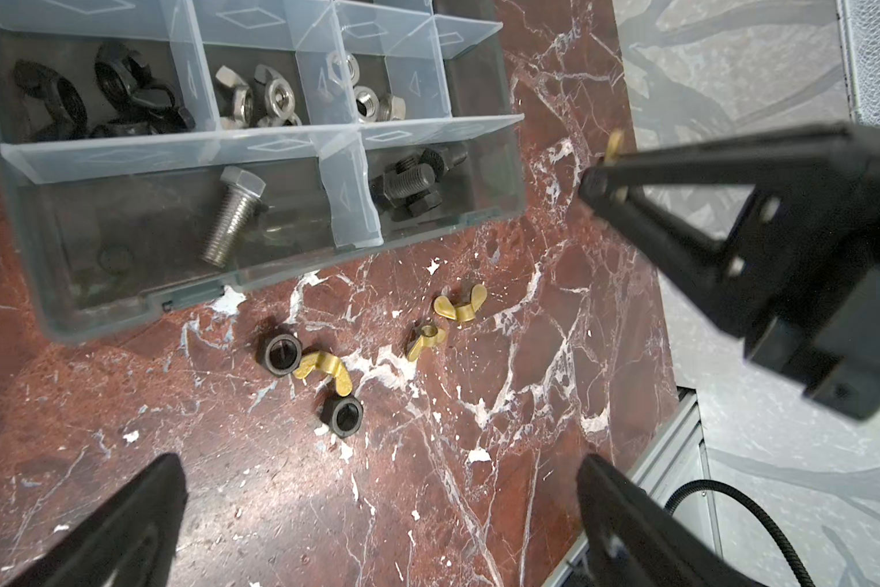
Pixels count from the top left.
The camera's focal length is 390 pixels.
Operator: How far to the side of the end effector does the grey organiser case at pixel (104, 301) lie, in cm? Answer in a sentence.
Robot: Seen from the wrist camera, the grey organiser case at pixel (104, 301) is offset from the fingertips by 13.6cm to the left.
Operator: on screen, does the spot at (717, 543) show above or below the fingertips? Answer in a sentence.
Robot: The spot at (717, 543) appears below the fingertips in the photo.
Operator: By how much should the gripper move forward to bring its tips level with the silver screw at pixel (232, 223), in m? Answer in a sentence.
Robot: The remaining forward travel before the fingers are even with the silver screw at pixel (232, 223) is 0.136m.
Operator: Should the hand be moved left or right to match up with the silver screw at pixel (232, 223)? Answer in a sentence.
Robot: Measured against the claw, the silver screw at pixel (232, 223) lies left.
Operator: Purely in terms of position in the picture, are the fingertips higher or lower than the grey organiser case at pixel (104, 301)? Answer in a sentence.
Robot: The fingertips are lower in the picture.
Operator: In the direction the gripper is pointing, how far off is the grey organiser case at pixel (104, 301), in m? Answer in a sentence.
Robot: The axial distance from the jaws to the grey organiser case at pixel (104, 301) is 0.101m.
